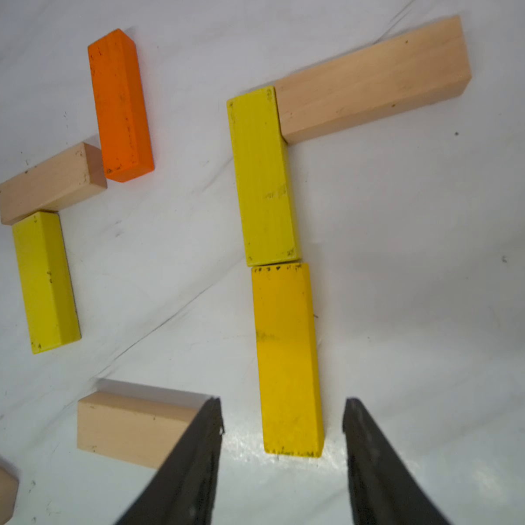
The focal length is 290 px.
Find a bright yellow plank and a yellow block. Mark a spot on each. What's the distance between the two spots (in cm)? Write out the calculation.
Bright yellow plank: at (264, 190), depth ~ 15.5 cm
Yellow block: at (37, 232), depth ~ 20.4 cm
Gap in the image plane ~ 16.2 cm
Depth gap = 20.4 - 15.5 = 4.9 cm
Distance = sqrt(gap in the image plane**2 + depth gap**2) = sqrt(16.2**2 + 4.9**2) = 16.9 cm
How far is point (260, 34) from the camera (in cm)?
17.6
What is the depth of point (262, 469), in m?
0.17
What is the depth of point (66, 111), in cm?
22.1
